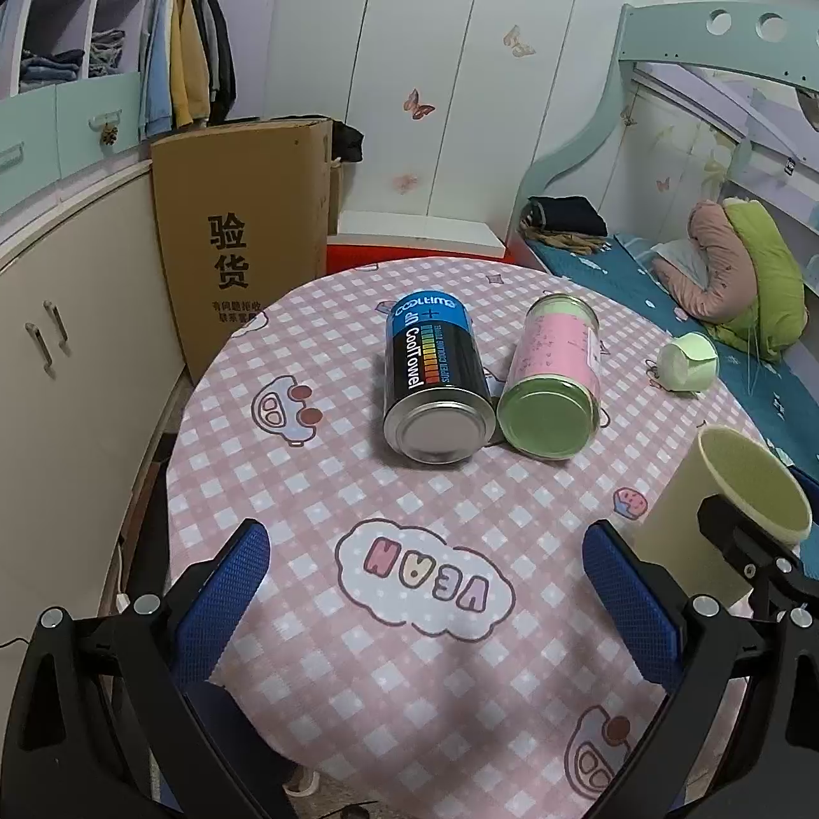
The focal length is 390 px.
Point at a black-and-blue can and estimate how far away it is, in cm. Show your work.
Pixel: (433, 378)
Edge pixels: (386, 376), (485, 379)
Size in the image = sqrt((485 - 386)^2 + (379 - 376)^2) = 99 px
Actual size: about 5.9 cm
Distance from the camera = focal length * actual size / size in the image = 390 * 5.9 / 99 = 23.2 cm
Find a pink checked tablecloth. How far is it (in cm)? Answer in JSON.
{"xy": [359, 636], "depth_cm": 17.0}
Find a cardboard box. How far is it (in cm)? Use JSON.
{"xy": [238, 242], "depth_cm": 88.5}
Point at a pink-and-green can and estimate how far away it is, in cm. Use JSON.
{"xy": [553, 382], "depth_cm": 22.8}
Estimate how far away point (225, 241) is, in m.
0.874
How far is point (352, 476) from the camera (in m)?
0.238
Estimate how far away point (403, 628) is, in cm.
17.6
